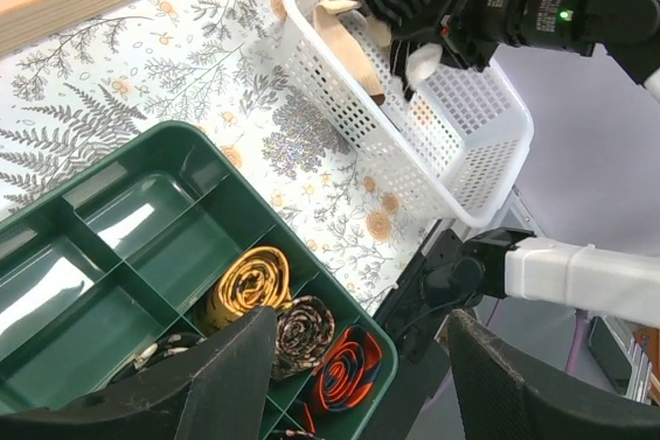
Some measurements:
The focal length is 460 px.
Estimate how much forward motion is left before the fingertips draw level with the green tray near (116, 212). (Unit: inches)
8.3 in.
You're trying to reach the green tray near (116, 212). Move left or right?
Left.
